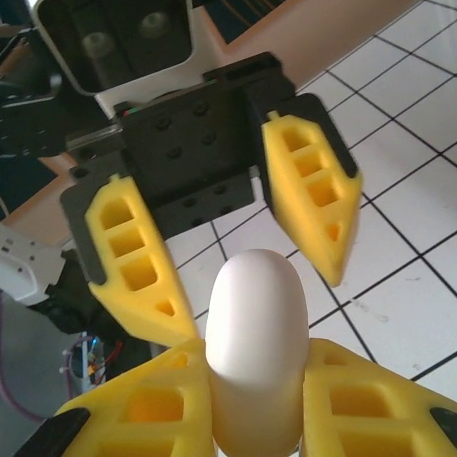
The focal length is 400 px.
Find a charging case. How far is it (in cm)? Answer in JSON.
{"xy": [254, 317], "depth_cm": 7.7}
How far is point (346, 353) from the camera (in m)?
0.082
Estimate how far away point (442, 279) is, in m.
0.391
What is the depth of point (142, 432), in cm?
5.7
